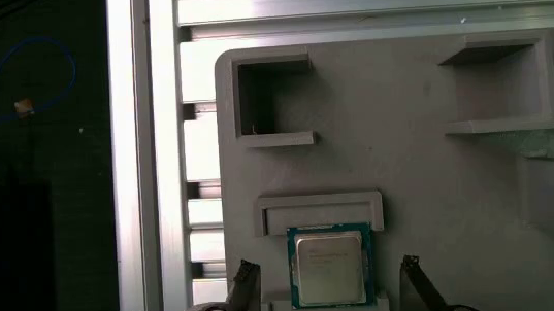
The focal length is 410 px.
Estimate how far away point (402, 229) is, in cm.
19.3
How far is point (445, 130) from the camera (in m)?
0.192
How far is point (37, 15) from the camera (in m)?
1.091
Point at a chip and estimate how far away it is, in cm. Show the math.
Position in the image: (329, 255)
Edge pixels: (328, 226), (333, 306)
Apparent size = √((333 - 328)² + (306 - 226)²) = 80 px
True size ≈ 3.5 cm
Depth = focal length × true size / apparent size = 410 × 3.5 / 80 = 17.9 cm
